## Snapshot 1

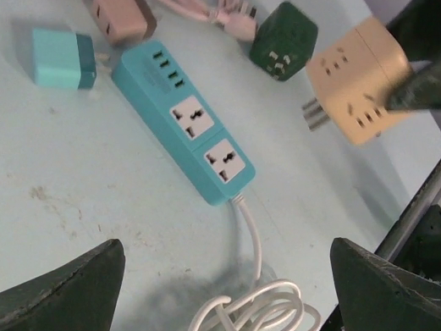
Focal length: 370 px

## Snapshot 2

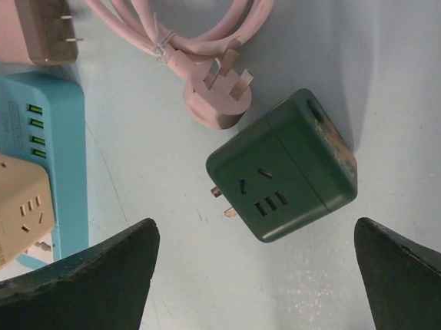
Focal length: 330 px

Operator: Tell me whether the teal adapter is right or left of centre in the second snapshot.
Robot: left
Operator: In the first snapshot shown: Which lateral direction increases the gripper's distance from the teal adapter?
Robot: right
